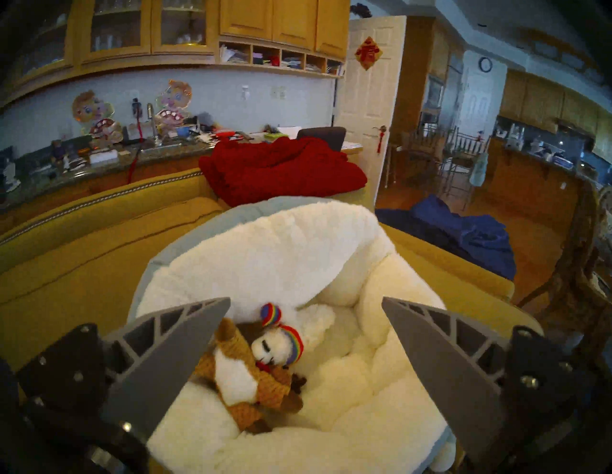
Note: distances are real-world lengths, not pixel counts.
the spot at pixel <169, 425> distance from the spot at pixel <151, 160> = 124 centimetres.
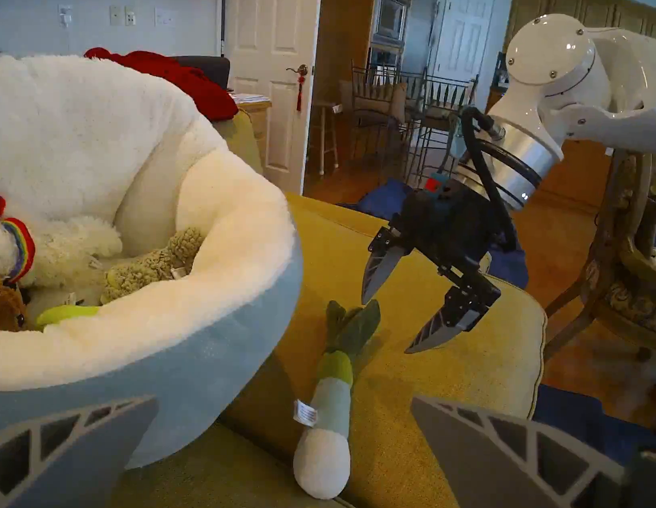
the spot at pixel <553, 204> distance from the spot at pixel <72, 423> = 442 centimetres.
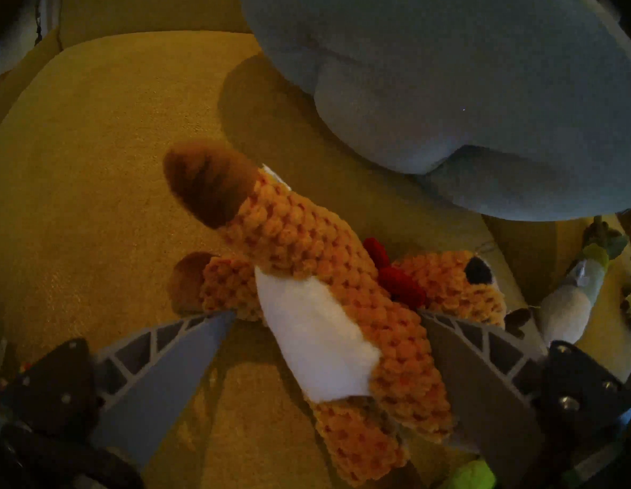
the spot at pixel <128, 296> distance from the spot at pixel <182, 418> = 7 centimetres.
